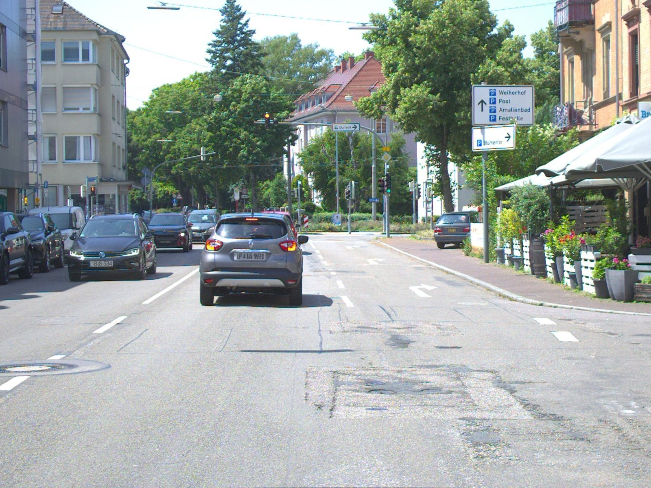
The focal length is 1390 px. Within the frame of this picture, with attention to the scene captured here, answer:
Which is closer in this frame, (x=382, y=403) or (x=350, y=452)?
(x=350, y=452)

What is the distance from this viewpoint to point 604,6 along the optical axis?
4448 cm

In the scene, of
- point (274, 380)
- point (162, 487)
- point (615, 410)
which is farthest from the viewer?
point (274, 380)

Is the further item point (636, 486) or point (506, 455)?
point (506, 455)

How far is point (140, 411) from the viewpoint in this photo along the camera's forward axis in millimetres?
10829

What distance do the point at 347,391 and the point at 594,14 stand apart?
34.1 metres

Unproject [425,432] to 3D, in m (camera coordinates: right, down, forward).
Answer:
(0.71, 1.34, 9.94)

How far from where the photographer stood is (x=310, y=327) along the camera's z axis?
62.9ft

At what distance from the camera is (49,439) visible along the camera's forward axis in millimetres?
9528

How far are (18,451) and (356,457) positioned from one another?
7.16ft

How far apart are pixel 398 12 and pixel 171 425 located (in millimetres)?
59462

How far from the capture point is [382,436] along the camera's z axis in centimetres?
974

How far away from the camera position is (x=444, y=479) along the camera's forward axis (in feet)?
26.9

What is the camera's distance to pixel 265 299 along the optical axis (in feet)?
80.8

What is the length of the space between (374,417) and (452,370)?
3.44 m

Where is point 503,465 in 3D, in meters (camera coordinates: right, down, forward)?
(1.10, 1.37, 8.64)

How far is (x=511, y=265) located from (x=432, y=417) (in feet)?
90.3

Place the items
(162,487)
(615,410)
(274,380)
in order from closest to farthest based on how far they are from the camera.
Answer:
(162,487) < (615,410) < (274,380)

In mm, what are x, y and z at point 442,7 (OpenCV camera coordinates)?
(5576, -11221, 66537)

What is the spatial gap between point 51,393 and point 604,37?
35.3 m

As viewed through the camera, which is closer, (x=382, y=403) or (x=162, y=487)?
(x=162, y=487)

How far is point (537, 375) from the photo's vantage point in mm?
13659

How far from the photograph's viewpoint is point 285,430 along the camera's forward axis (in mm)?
10074
